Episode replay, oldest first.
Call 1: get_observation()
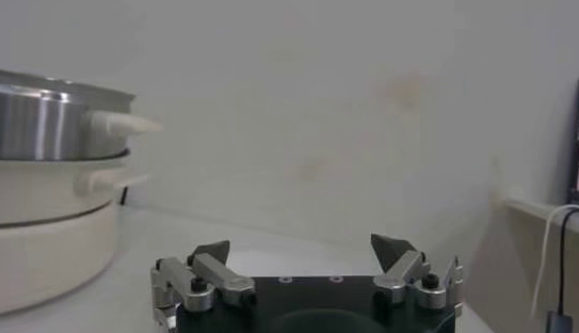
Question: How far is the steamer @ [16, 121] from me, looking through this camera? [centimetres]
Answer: 29.2

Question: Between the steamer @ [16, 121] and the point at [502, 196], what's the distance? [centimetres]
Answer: 80.1

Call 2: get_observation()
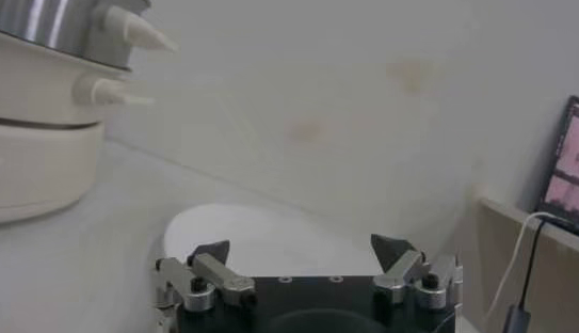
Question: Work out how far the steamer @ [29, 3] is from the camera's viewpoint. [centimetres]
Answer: 23.2

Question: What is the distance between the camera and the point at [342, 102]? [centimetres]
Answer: 67.3

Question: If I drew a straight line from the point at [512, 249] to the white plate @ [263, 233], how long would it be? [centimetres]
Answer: 49.6

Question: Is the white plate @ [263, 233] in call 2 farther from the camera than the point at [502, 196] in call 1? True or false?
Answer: false

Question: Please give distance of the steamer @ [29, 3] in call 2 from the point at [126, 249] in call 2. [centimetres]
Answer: 20.8

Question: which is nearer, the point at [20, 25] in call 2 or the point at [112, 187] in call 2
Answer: point at [20, 25] in call 2

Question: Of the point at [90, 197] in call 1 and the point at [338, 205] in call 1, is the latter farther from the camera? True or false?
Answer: true

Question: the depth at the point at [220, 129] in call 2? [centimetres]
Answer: 65.2

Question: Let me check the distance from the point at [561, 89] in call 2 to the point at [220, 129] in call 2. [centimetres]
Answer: 71.0

